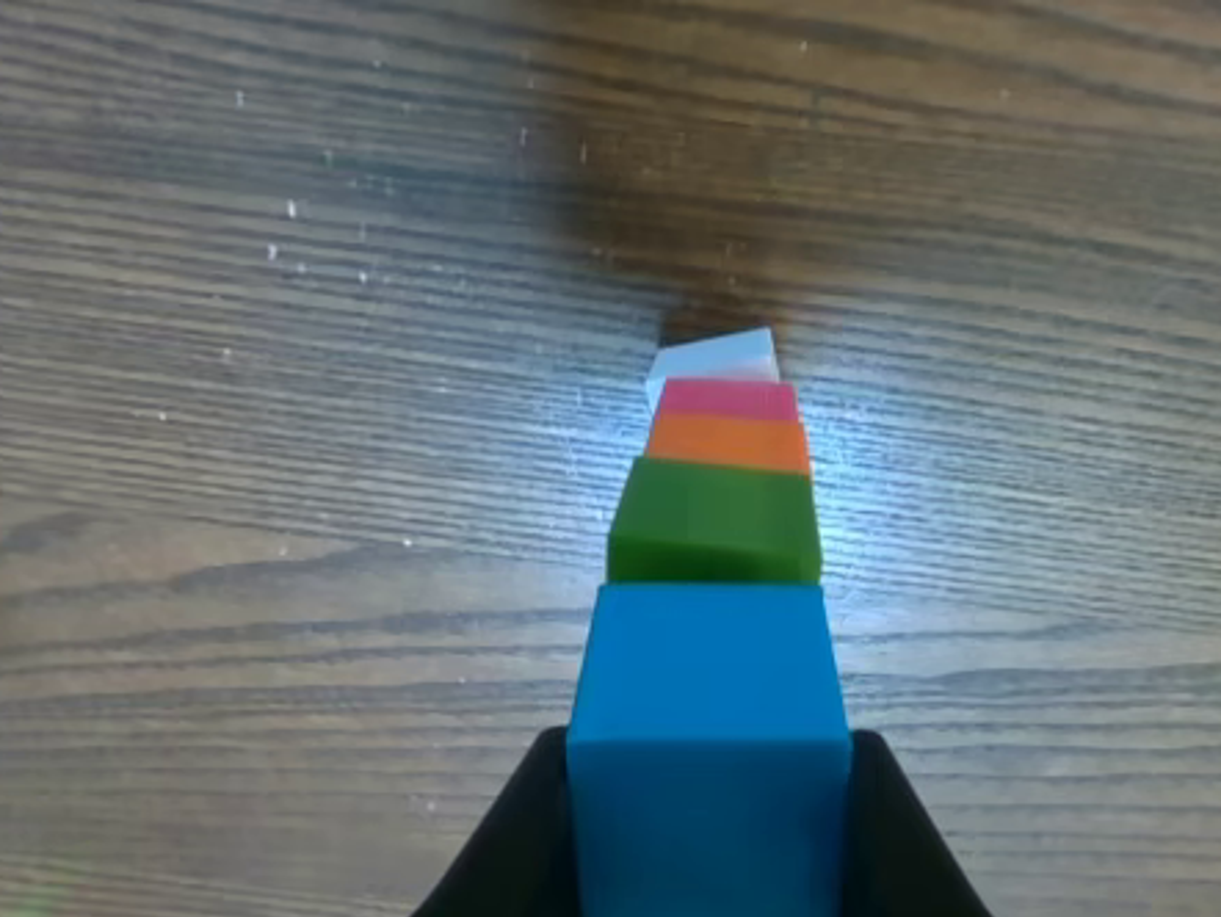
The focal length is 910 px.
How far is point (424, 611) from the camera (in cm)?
23.1
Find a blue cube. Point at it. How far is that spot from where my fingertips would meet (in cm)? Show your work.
Where the fingertips would meet: at (708, 785), depth: about 9.9 cm
Blue cube: at (705, 730), depth: about 8.5 cm
Ahead = object depth - fingertip depth = 8.5 - 9.9 = -1.4 cm
Right of the fingertips: about 0.0 cm
Down from the fingertips: about -1.0 cm
Total distance = sqrt(ahead^2 + right^2 + down^2) = sqrt((-1.4)^2 + 0.0^2 + (-1.0)^2) = 1.7 cm
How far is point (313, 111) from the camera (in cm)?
18.7
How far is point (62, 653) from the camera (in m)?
0.240
